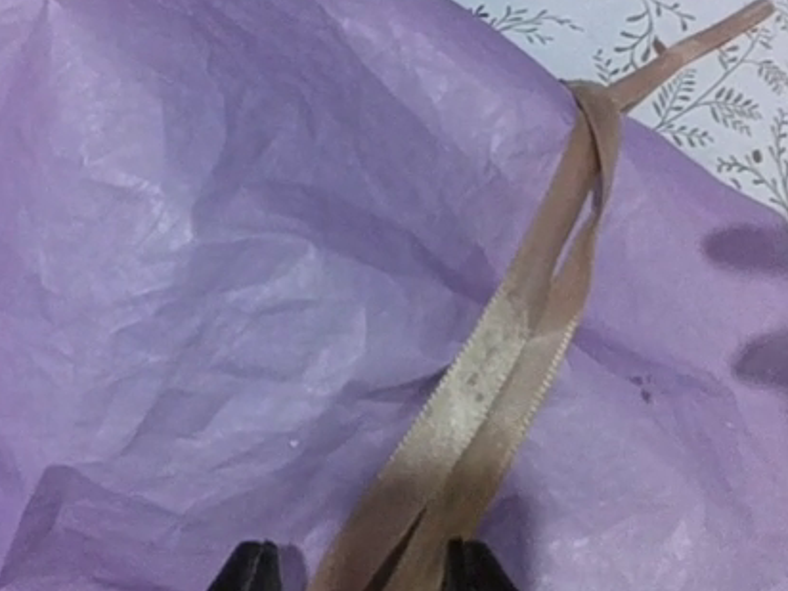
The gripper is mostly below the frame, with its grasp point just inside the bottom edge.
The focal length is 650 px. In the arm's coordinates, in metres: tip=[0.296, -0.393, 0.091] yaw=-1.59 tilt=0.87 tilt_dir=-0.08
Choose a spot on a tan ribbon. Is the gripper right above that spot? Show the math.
Tan ribbon: pixel (375, 582)
Going straight down, the gripper lands at: (358, 562)
Error right in the image ≈ 0.003 m
Error up in the image ≈ -0.004 m
Image right, in the arm's axes = (cos(yaw), sin(yaw)) = (cos(-1.59), sin(-1.59)) = (-0.019, -1.000)
Image up, in the arm's axes = (-sin(yaw), cos(yaw)) = (1.000, -0.019)
Move = error right · image right + error up · image up = 0.003 · (-0.019, -1.000) + (-0.004) · (1.000, -0.019) = (-0.004, -0.003) m
Goal = tip + move = (0.296, -0.393) + (-0.004, -0.003) = (0.292, -0.396) m
Distance to move = √((-0.004)² + (-0.003)²) = 0.005 m
Lined up (within 0.02 m)? 0.005 < 0.02, so yes
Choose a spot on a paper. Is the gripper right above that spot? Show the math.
Paper: pixel (163, 257)
Going straight down, the gripper lands at: (358, 562)
Error right in the image ≈ -0.033 m
Error up in the image ≈ 0.048 m
Image right, in the arm's axes = (cos(yaw), sin(yaw)) = (cos(-1.59), sin(-1.59)) = (-0.019, -1.000)
Image up, in the arm's axes = (-sin(yaw), cos(yaw)) = (1.000, -0.019)
Move = error right · image right + error up · image up = -0.033 · (-0.019, -1.000) + 0.048 · (1.000, -0.019) = (0.049, 0.032) m
Goal = tip + move = (0.296, -0.393) + (0.049, 0.032) = (0.345, -0.361) m
Distance to move = √(0.049² + 0.032²) = 0.059 m
Lined up (within 0.02 m)? 0.059 ≥ 0.02, so no
